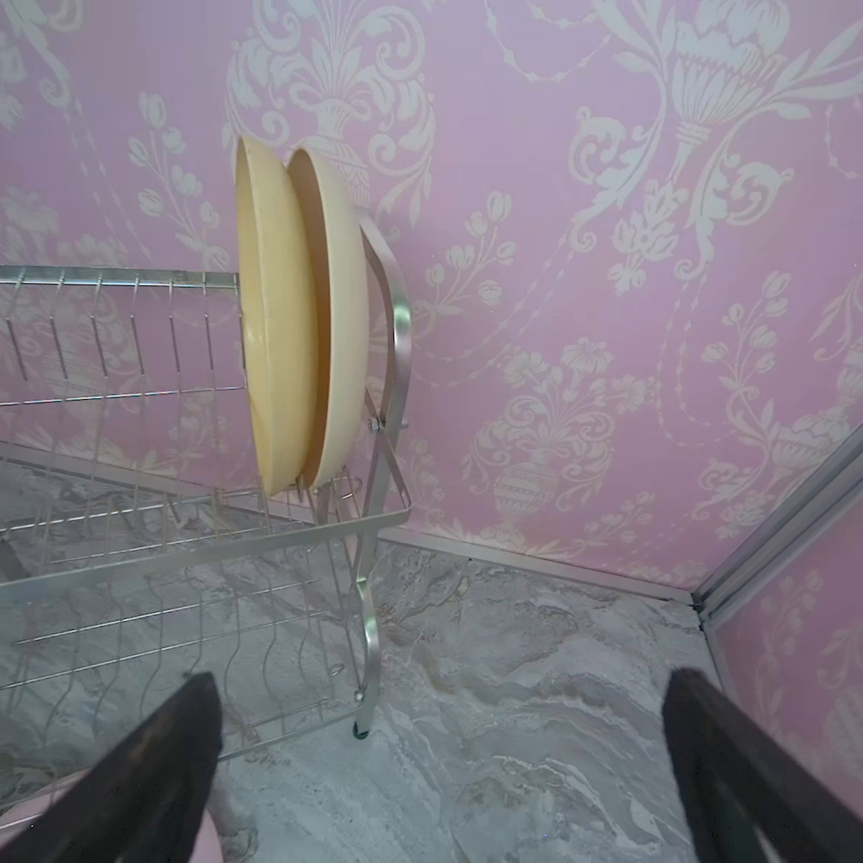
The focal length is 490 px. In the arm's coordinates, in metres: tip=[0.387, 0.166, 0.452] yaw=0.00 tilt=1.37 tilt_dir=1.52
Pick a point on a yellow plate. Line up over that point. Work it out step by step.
Yellow plate: at (272, 321)
Spot straight below the gripper: below the image
Gap right in the image: about -0.068 m
Gap up in the image: about 0.152 m
Image right, in the arm's axes = (cos(yaw), sin(yaw)) = (cos(0.00), sin(0.00)) = (1.000, 0.000)
Image up, in the arm's axes = (-sin(yaw), cos(yaw)) = (0.000, 1.000)
Move = gap right * image right + gap up * image up = -0.068 * (1.000, 0.000) + 0.152 * (0.000, 1.000) = (-0.068, 0.152) m
New position = tip + move = (0.387, 0.166) + (-0.068, 0.152) = (0.319, 0.318) m
Length of the move = sqrt((-0.068)^2 + 0.152^2) = 0.167 m
Lined up before moving (within 0.02 m)? 0.167 >= 0.02, so no
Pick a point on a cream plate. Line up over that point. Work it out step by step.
Cream plate: at (341, 321)
Spot straight below the gripper: below the image
Gap right in the image: about -0.040 m
Gap up in the image: about 0.168 m
Image right, in the arm's axes = (cos(yaw), sin(yaw)) = (cos(0.00), sin(0.00)) = (1.000, 0.000)
Image up, in the arm's axes = (-sin(yaw), cos(yaw)) = (0.000, 1.000)
Move = gap right * image right + gap up * image up = -0.040 * (1.000, 0.000) + 0.168 * (0.000, 1.000) = (-0.040, 0.168) m
New position = tip + move = (0.387, 0.166) + (-0.040, 0.168) = (0.347, 0.334) m
Length of the move = sqrt((-0.040)^2 + 0.168^2) = 0.173 m
Lined up before moving (within 0.02 m)? 0.173 >= 0.02, so no
